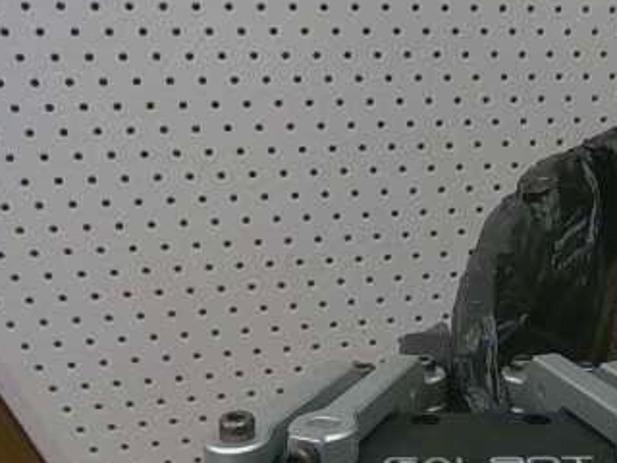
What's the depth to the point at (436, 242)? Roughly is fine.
49cm
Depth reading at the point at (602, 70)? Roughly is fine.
47cm
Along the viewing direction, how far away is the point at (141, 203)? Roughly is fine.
48cm
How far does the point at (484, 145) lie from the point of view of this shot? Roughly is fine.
48cm
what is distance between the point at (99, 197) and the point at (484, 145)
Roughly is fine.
24cm
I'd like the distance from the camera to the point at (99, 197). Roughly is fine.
48cm
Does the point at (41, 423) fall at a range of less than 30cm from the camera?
no
